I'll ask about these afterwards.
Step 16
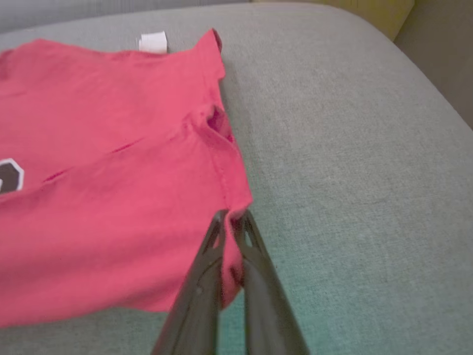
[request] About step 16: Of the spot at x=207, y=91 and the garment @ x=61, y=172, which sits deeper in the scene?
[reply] the spot at x=207, y=91
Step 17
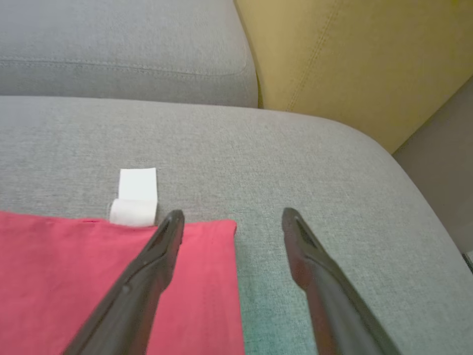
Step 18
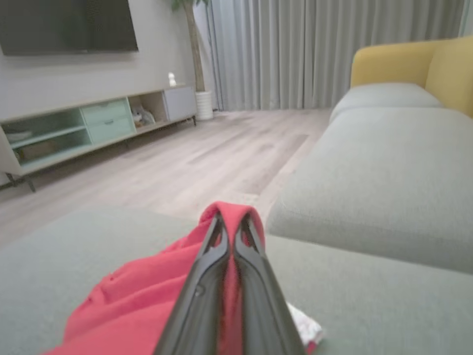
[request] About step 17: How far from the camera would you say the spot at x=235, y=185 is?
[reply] 7.7 in
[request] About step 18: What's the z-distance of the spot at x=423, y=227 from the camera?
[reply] 15.5 in
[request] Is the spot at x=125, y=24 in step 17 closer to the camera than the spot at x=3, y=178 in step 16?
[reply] nope
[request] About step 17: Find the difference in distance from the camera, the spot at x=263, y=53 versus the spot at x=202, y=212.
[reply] 10.6 in
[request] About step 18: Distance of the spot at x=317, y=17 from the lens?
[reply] 117.8 in
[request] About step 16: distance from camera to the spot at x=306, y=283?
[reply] 5.4 in
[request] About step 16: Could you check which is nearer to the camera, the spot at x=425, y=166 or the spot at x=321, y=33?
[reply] the spot at x=425, y=166
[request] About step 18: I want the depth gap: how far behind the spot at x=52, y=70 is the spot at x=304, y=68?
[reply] 52.8 in
